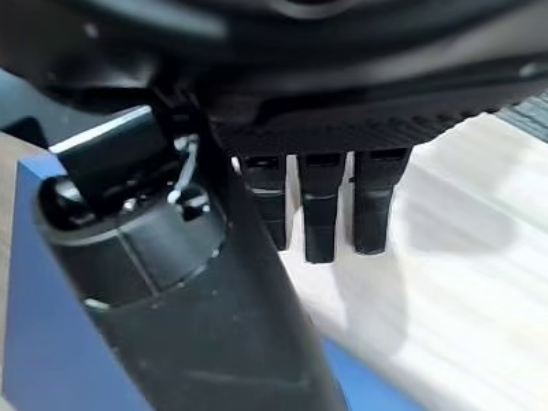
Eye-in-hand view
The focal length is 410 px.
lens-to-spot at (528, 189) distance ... 15.2 centimeters.
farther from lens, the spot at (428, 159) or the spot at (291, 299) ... The spot at (428, 159).
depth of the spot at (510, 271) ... 16.1 centimeters.
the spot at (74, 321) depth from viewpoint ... 25.6 centimeters.
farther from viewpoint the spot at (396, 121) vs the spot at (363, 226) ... The spot at (363, 226).
